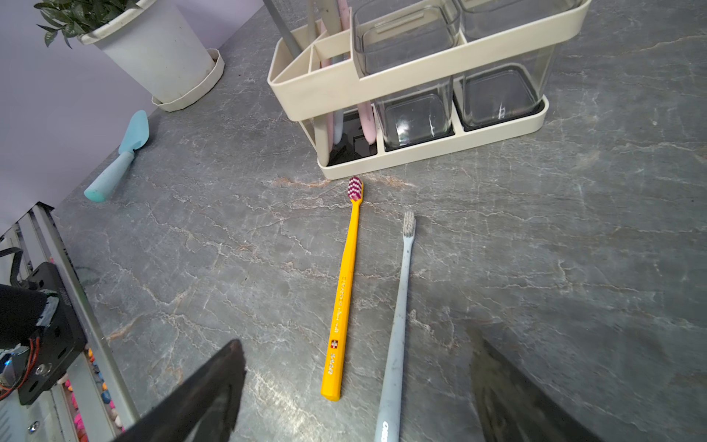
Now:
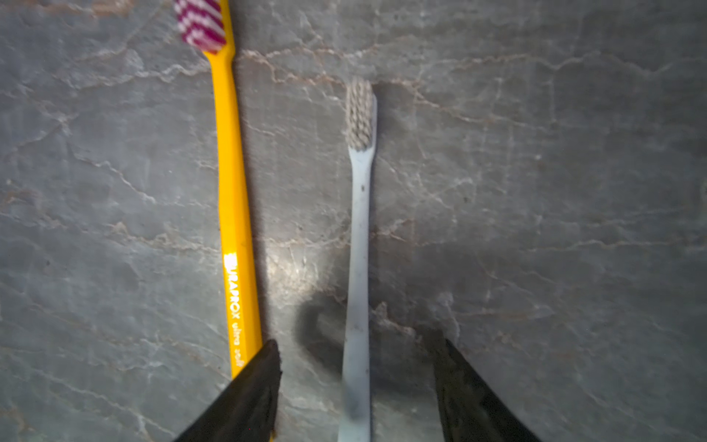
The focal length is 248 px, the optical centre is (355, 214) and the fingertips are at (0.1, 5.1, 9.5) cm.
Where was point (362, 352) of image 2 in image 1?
[401, 330]
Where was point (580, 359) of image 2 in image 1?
[521, 350]
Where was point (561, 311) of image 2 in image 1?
[506, 320]
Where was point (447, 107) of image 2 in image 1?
[445, 226]
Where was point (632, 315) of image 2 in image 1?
[543, 324]
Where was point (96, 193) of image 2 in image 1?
[284, 249]
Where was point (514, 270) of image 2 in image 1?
[479, 297]
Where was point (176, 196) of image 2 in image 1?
[321, 252]
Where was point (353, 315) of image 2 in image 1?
[398, 311]
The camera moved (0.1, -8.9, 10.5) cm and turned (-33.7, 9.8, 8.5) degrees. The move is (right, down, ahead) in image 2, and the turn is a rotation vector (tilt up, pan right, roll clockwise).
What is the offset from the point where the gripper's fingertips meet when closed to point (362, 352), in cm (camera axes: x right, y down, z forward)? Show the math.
Same point in image 1: (401, 330)
Lens distortion: small
Without the rotation = (401, 330) rotated by (33.7, -9.8, -8.5) degrees = (360, 172)
Parallax in y = 172 − 352 = -180 px
Pixels from centre = 172 − 214 = -42 px
Depth = (focal length × move down − pixels from centre × move ahead) ÷ parallax = (248 × (-8.9) − (-42) × 10.5) ÷ (-180) = (-2207.2 − (-441)) ÷ (-180) = -1766.2 ÷ (-180) = 9.8 cm
Right of the camera ≈ 0.3 cm
Down from the camera ≈ 5.1 cm
Offset = (right, down, depth) − fingertips = (0.3, 5.1, 9.8) − (0.1, 5.1, 9.5) = (0.2, 0.0, 0.3) cm
Between the fingers? yes
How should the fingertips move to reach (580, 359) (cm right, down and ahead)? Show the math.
Same point in image 1: (521, 350)
Lens distortion: small
Without the rotation = (521, 350) rotated by (33.7, -9.8, -8.5) degrees = (458, 170)
Parallax in y = 170 − 359 = -189 px
Pixels from centre = 170 − 214 = -44 px
Depth = (focal length × move down − pixels from centre × move ahead) ÷ parallax = (248 × (-8.9) − (-44) × 10.5) ÷ (-189) = (-2207.2 − (-462)) ÷ (-189) = -1745.2 ÷ (-189) = 9.2 cm
Right of the camera ≈ 8.3 cm
Down from the camera ≈ 5.1 cm
Offset = (right, down, depth) − fingertips = (8.3, 5.1, 9.2) − (0.1, 5.1, 9.5) = (8.2, 0.0, -0.3) cm
Between the fingers? no
